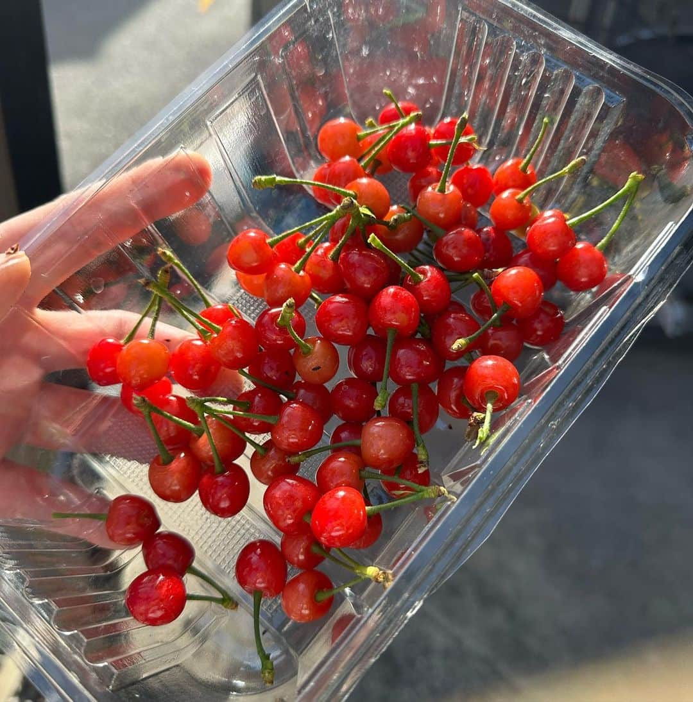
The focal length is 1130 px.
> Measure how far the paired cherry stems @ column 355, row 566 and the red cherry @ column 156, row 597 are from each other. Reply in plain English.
They're about 64 millimetres apart.
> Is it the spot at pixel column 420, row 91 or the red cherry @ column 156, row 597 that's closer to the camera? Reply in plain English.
The red cherry @ column 156, row 597 is closer.
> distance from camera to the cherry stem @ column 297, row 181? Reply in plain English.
Roughly 366 millimetres from the viewpoint.
